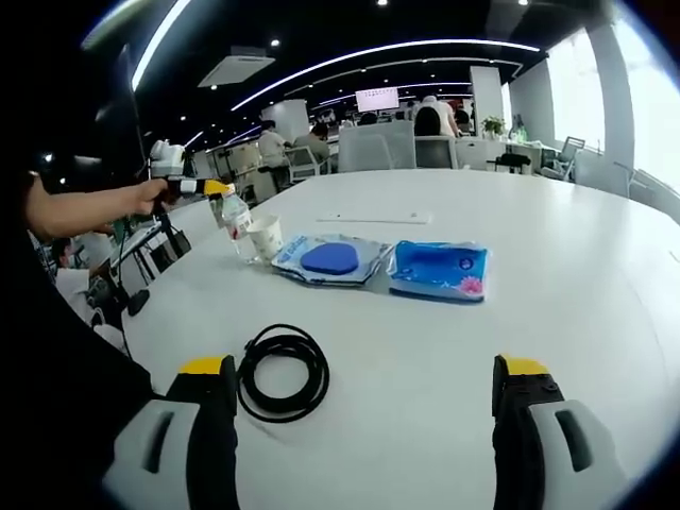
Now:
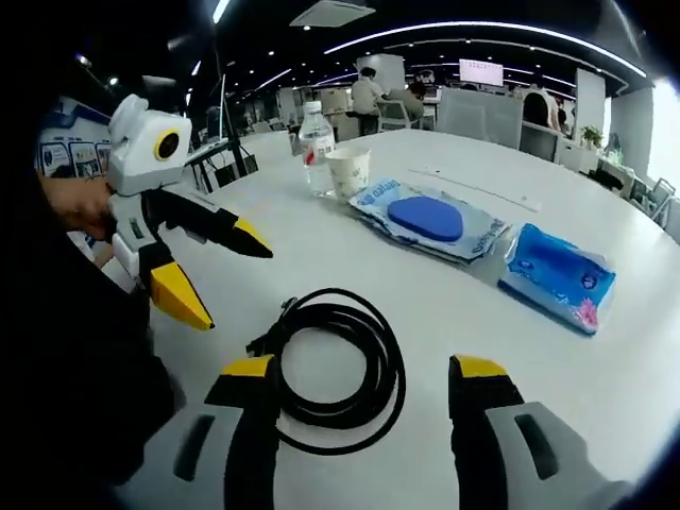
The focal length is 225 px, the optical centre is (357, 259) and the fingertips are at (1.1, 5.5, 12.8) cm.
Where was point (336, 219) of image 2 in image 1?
[264, 279]
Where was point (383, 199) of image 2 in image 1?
[296, 254]
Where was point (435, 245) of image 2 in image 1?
[338, 279]
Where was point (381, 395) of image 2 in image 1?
[316, 384]
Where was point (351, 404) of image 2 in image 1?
[301, 393]
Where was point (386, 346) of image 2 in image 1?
[316, 354]
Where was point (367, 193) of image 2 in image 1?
[283, 252]
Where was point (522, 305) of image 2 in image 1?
[413, 300]
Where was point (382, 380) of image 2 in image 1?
[316, 375]
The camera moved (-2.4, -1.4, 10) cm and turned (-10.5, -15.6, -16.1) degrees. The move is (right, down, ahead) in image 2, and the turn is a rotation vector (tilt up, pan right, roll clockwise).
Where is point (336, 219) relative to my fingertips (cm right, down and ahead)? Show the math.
In image 1: (264, 279)
Lens distortion: small
Corrected for the turn = (264, 279) rotated by (10.5, 15.6, 16.1) degrees = (333, 221)
Disparity in x = 333 - 336 = -3 px, too small to triangulate
Estimated depth ≈ 34.0 cm
Right of the camera ≈ -3.3 cm
Down from the camera ≈ -6.2 cm
From the fingertips = (right, down, depth) - fingertips = (-3.3, -6.2, 34.0) - (1.1, 5.5, 12.8) = (-4.4, -11.7, 21.2) cm
If I closed now, would that point be between the fingertips? no
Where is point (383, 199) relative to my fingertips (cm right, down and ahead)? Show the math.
In image 1: (296, 254)
Lens distortion: too large to triangulate
Estimated depth ≈ 34.2 cm
Right of the camera ≈ 3.9 cm
Down from the camera ≈ -9.5 cm
From the fingertips = (right, down, depth) - fingertips = (3.9, -9.5, 34.2) - (1.1, 5.5, 12.8) = (2.8, -15.0, 21.4) cm
If I closed now, would that point be between the fingertips? no
